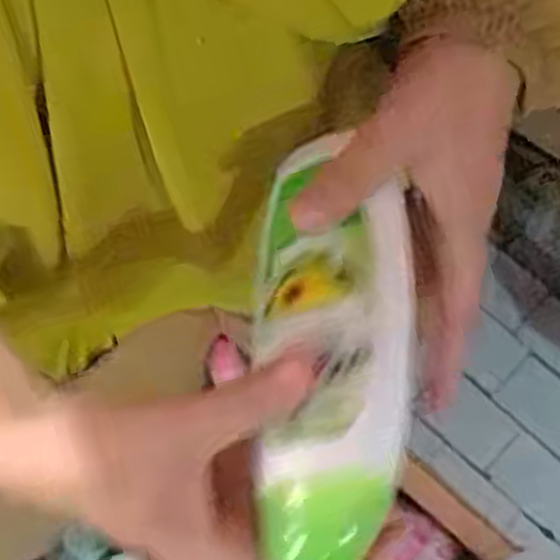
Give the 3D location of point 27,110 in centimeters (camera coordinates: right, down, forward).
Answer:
(-8.4, -5.6, 29.3)

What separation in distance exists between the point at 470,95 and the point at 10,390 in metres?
0.204

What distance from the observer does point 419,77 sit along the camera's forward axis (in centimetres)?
32.1

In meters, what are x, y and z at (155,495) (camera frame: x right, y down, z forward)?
(-0.042, 0.074, 0.290)

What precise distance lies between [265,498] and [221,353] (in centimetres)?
36.0

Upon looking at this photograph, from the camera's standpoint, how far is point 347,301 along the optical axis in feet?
0.976

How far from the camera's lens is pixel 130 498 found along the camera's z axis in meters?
0.291

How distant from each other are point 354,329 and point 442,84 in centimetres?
10.0

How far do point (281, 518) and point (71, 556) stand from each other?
1.492 feet

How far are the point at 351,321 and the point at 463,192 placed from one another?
7.5cm

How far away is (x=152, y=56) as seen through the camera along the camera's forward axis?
0.927ft

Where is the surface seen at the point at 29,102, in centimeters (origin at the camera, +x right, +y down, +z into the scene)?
(-8.2, -5.8, 29.0)

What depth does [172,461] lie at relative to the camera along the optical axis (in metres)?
0.292

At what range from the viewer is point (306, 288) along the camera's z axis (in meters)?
0.311

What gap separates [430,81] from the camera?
1.048ft

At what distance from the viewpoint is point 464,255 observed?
335 millimetres

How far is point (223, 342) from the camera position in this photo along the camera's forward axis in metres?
0.640
